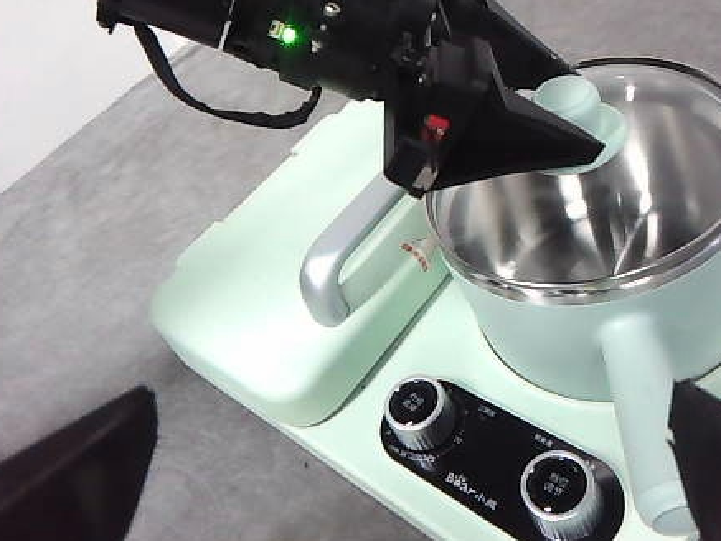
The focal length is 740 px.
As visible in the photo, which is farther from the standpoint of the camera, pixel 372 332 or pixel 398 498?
pixel 372 332

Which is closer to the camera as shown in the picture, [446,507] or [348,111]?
[446,507]

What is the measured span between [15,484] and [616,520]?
0.285 metres

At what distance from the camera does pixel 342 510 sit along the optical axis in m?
0.445

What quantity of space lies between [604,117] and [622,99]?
0.181ft

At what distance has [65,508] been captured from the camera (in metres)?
0.100

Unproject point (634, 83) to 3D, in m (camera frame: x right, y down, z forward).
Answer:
(0.137, -0.094, 0.360)

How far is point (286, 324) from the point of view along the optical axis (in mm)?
433

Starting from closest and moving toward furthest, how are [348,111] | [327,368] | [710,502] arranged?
[710,502] → [327,368] → [348,111]

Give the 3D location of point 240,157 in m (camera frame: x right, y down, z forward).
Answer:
(-0.120, -0.113, 0.746)

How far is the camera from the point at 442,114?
0.274m

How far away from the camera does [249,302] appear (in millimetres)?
457

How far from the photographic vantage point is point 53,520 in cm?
9.8

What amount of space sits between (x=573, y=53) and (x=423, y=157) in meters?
0.427

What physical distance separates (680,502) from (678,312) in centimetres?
8.6

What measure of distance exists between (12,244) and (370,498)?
0.534 meters

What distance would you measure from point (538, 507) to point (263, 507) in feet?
0.669

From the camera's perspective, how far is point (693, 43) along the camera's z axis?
0.592 metres

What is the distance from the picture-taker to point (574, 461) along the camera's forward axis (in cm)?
32.8

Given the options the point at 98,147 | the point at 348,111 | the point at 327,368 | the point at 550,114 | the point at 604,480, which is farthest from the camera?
the point at 98,147

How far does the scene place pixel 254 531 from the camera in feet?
1.509

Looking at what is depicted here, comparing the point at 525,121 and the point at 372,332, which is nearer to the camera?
the point at 525,121

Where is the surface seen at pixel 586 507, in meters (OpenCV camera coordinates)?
(0.096, 0.101, 0.317)
